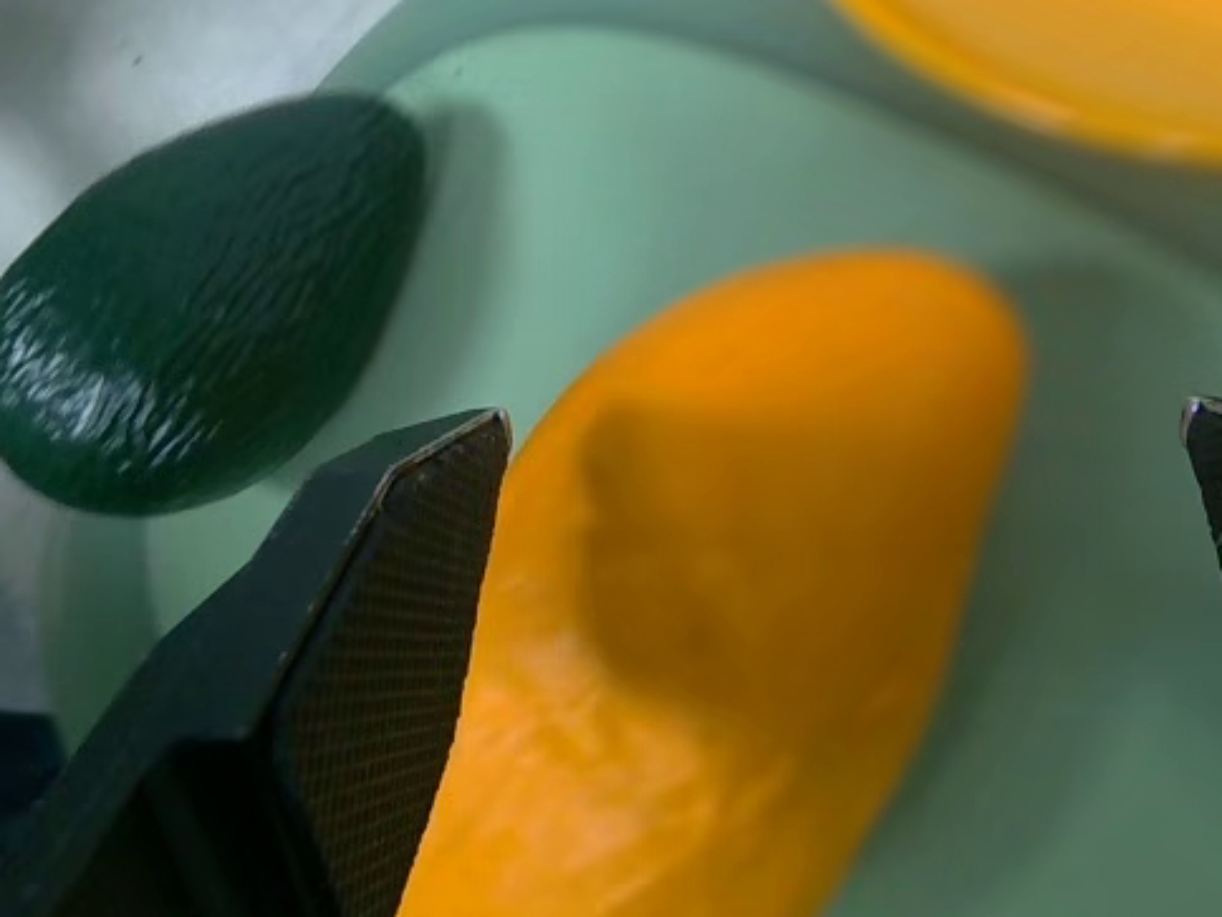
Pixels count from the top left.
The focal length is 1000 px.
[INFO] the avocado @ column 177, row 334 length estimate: 0.09 m
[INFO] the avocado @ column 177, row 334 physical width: 0.06 m
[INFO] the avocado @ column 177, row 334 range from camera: 0.17 m
